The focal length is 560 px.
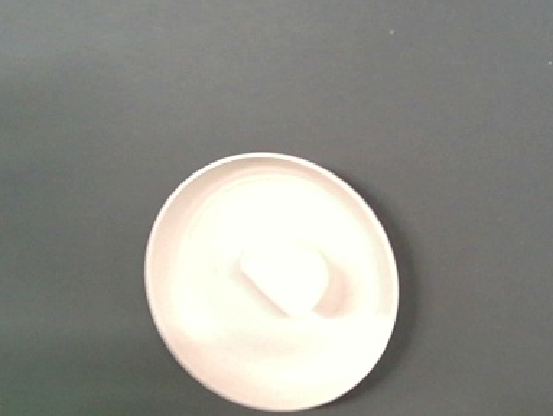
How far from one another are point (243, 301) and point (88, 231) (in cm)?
14.6

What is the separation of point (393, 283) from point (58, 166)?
0.952ft

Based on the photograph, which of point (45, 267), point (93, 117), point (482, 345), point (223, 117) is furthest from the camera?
point (45, 267)

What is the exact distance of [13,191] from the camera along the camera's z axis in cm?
49.8

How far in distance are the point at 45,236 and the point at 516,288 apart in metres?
0.384

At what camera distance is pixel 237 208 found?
1.417 ft

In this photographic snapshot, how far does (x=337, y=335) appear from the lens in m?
0.409

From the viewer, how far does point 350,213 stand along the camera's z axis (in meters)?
0.397

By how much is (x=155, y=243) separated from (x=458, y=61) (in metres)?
0.259

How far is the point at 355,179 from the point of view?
1.342 feet

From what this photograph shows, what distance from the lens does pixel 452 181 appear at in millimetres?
388

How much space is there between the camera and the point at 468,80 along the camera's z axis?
37.7 cm

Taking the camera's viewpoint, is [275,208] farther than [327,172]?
Yes

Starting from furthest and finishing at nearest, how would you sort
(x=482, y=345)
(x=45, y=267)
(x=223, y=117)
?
(x=45, y=267) → (x=223, y=117) → (x=482, y=345)

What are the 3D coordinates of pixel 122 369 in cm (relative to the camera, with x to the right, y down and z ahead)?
(-13.3, 13.9, 48.8)

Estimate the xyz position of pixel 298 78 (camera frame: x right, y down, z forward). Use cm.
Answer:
(1.6, -9.3, 41.3)

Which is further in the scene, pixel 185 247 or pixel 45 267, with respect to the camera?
pixel 45 267

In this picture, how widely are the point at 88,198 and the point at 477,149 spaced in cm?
30.9

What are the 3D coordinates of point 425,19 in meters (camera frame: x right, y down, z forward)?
(0.102, -0.128, 0.382)

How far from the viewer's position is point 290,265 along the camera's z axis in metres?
0.398

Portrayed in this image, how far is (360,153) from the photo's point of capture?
406mm

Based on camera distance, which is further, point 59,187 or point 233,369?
point 59,187

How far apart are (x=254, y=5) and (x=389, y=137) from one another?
136 mm
